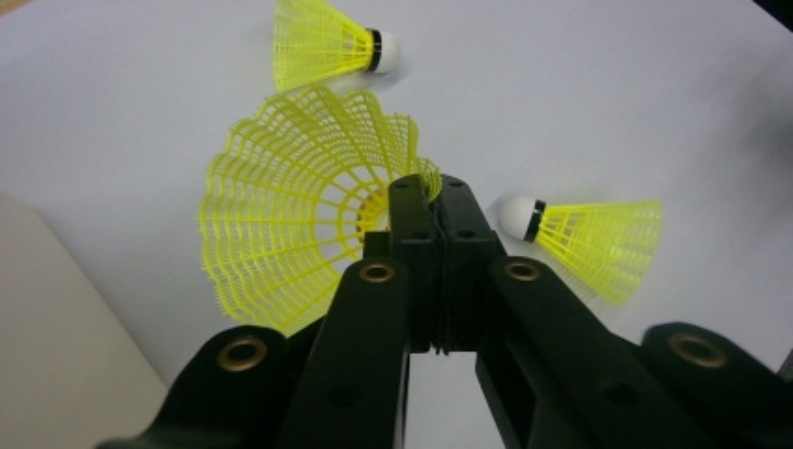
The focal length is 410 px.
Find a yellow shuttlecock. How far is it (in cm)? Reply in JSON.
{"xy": [326, 47], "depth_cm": 24.2}
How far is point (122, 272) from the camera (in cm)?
22.4
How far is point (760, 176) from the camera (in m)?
0.301
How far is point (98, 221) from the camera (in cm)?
23.0
